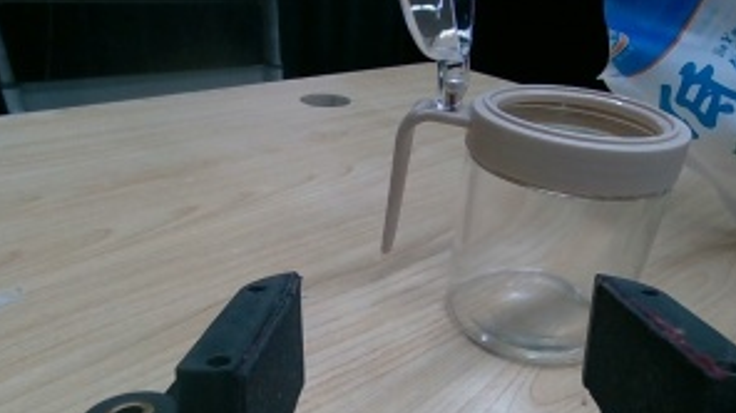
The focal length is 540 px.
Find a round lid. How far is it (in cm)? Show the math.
Position in the image: (573, 140)
Opposite edges: (474, 124), (682, 158)
Size in pixels = sqrt((682 - 474)^2 + (158 - 124)^2) = 211 px
Physical size ≈ 7.1 cm
Distance = focal length * physical size / size in pixels = 540 * 7.1 / 211 = 18.2 cm
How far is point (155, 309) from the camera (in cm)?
23.3
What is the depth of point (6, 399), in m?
0.186
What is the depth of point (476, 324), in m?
0.226
